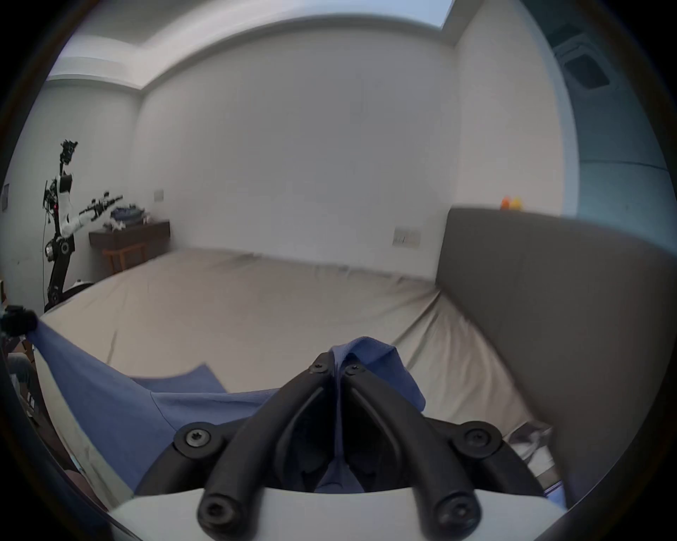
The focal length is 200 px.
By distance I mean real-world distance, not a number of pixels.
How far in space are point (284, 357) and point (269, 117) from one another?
4.670 ft

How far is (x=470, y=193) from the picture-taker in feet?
2.999

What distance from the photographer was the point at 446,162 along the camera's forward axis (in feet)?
3.363

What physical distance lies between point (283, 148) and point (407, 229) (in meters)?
0.954

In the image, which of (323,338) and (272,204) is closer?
(323,338)

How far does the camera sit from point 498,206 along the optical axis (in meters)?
0.599

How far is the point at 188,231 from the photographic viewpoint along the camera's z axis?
1371 millimetres

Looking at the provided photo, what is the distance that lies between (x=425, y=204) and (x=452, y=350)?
901 mm

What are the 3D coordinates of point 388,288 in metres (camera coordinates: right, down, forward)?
(0.265, 0.096, 1.038)

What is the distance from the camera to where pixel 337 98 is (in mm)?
968

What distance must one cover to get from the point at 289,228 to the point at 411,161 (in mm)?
893

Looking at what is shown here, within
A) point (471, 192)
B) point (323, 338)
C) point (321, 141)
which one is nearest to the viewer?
point (323, 338)

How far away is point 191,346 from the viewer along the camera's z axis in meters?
0.461

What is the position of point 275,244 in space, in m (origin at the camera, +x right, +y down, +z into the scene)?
(-0.433, -0.184, 1.324)

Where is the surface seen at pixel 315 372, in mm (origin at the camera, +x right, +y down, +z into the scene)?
(-11, 48, 88)

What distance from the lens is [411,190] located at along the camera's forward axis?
3.663ft

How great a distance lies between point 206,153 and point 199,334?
140.1 centimetres

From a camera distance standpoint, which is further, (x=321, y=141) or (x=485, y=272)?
(x=321, y=141)

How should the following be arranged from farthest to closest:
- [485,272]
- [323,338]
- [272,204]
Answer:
[272,204], [485,272], [323,338]

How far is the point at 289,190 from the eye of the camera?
3.941 feet

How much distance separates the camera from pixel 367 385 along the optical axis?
7.5 centimetres

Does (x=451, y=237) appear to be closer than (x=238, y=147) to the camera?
Yes

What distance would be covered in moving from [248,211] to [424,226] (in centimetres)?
118.7
